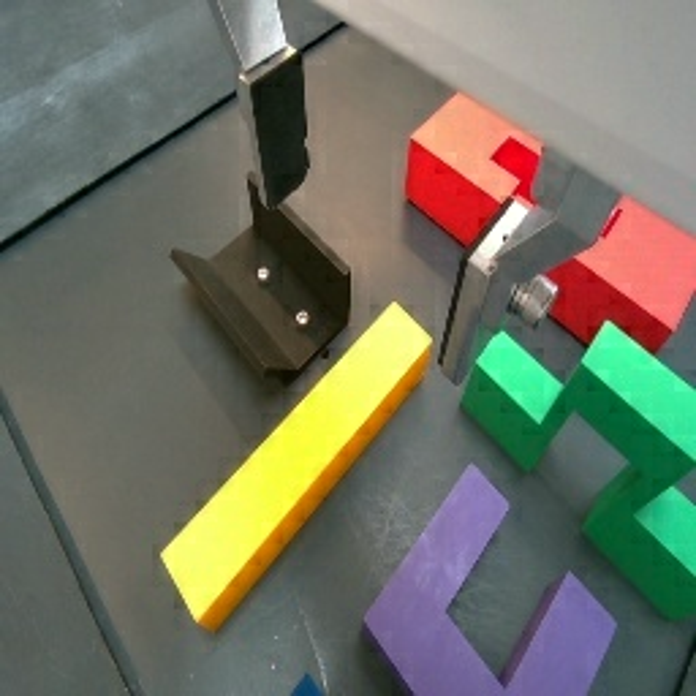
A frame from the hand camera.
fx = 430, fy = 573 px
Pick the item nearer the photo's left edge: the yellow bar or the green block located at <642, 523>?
the yellow bar
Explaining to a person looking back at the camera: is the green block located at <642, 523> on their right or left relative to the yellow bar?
left
